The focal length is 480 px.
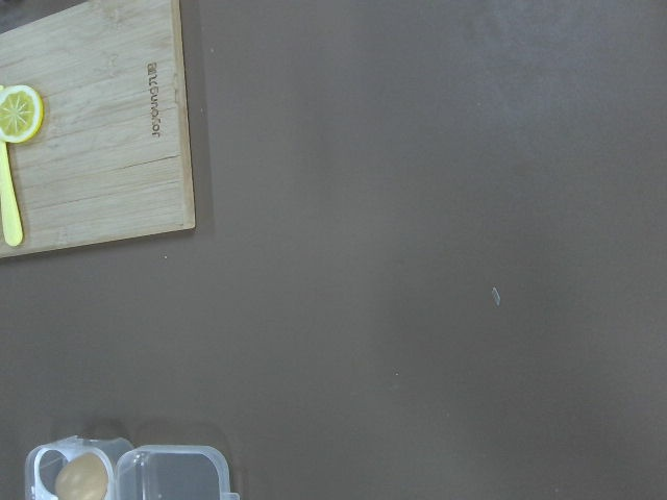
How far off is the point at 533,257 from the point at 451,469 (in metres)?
0.167

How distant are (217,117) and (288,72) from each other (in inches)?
3.04

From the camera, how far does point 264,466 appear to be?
0.408 m

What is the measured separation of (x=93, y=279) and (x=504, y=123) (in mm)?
405

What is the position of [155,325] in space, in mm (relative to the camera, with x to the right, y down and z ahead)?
(-168, 72, 451)

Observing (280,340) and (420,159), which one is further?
(280,340)

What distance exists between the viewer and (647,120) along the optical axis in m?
0.323

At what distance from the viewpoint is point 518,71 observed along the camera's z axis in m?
0.352

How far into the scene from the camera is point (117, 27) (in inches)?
18.04

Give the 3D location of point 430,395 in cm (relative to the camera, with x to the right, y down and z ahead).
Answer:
(7.2, 11.1, 36.4)

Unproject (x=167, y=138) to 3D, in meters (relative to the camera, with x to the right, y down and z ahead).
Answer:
(-0.151, -0.099, 0.433)

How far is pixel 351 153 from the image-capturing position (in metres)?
0.392

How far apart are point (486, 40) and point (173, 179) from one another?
0.283 meters

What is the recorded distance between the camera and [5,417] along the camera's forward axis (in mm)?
512

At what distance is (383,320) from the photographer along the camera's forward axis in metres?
0.379

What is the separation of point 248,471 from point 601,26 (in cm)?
43.9

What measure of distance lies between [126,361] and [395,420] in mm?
262

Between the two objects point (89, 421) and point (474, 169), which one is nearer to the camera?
point (474, 169)

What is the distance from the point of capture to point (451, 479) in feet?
1.169

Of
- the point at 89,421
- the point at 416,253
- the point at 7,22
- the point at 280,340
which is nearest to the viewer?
the point at 416,253

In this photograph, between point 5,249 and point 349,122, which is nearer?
point 349,122

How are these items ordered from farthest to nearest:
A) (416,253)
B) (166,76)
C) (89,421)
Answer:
(89,421) > (166,76) > (416,253)

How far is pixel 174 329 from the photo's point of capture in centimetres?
44.4
